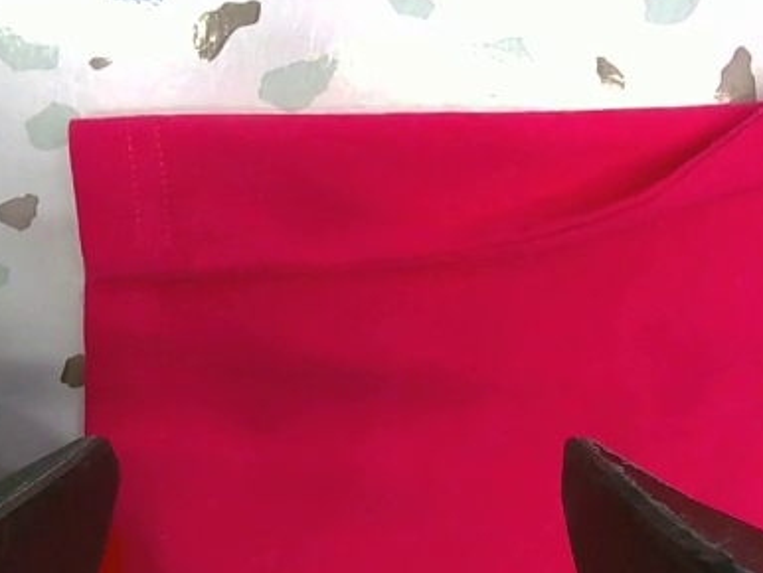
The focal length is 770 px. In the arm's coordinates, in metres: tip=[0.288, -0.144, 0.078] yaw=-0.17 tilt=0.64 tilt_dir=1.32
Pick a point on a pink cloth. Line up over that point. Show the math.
Pink cloth: at (358, 321)
Going straight down, the gripper lands at: (331, 369)
Offset right in the image ≈ 0.008 m
Offset up in the image ≈ 0.014 m
Image right, in the arm's axes = (cos(yaw), sin(yaw)) = (cos(-0.17), sin(-0.17)) = (0.986, -0.169)
Image up, in the arm's axes = (-sin(yaw), cos(yaw)) = (0.169, 0.986)
Move = offset right × image right + offset up × image up = 0.008 × (0.986, -0.169) + 0.014 × (0.169, 0.986) = (0.010, 0.012) m
Goal = tip + move = (0.288, -0.144) + (0.010, 0.012) = (0.298, -0.132) m
Distance to move = √(0.010² + 0.012²) = 0.016 m
Lined up to begin with (within 0.02 m)? 0.016 < 0.02, so yes
